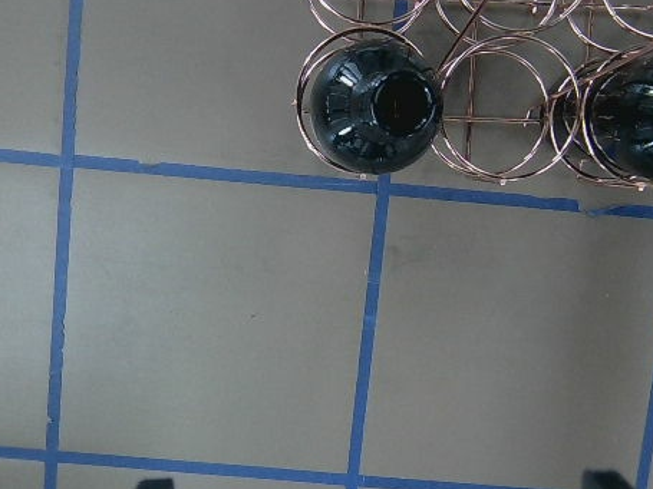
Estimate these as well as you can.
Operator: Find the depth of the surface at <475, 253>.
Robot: 52.0 centimetres.
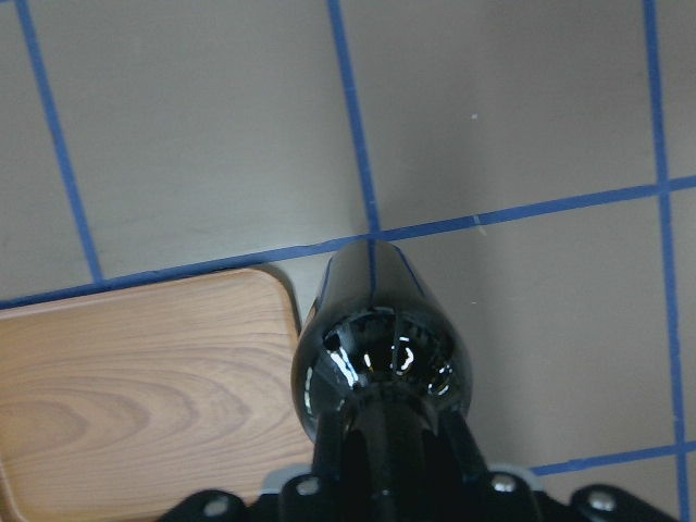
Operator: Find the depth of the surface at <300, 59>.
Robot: 40.2 centimetres.
